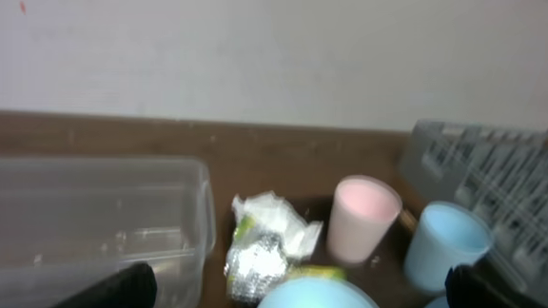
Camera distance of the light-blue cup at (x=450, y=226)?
0.376 meters
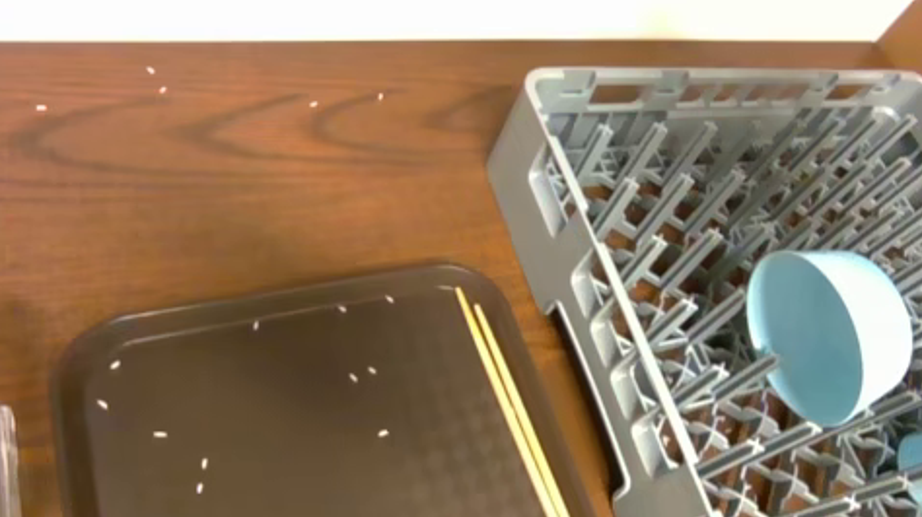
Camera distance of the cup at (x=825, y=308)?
0.380 meters
